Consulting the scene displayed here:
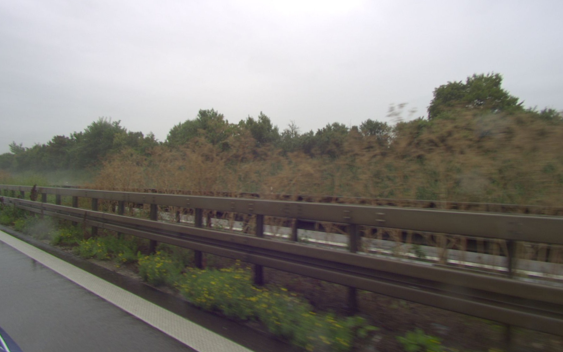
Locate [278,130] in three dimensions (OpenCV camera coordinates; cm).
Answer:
(-54, -618, 4634)

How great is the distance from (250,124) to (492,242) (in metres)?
43.0

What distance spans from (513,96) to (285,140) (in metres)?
22.1

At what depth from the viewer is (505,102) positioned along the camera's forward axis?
93.5 ft

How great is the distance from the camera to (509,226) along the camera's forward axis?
100.0 inches

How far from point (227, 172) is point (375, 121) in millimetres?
18651

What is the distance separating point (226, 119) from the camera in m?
49.1

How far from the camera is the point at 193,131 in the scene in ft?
174

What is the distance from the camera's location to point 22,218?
1030 cm

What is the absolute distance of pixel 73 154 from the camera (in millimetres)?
75541

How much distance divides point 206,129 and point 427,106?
97.1ft

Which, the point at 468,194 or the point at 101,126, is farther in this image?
the point at 101,126

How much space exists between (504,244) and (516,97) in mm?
32403

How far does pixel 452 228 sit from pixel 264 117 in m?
44.0

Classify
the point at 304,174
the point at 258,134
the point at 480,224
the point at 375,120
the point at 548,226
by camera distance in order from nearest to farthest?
1. the point at 548,226
2. the point at 480,224
3. the point at 304,174
4. the point at 375,120
5. the point at 258,134

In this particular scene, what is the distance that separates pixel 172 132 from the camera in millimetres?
56043

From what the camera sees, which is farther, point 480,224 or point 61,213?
point 61,213

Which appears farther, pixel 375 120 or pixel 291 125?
pixel 291 125

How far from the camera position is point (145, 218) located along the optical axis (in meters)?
11.3

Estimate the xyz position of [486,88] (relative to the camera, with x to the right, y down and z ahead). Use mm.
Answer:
(17513, -7269, 29368)

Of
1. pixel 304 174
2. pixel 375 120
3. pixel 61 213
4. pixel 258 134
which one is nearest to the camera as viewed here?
pixel 304 174

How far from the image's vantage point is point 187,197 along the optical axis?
7.88 meters

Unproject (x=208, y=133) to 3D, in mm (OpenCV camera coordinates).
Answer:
(-10930, -6143, 49074)
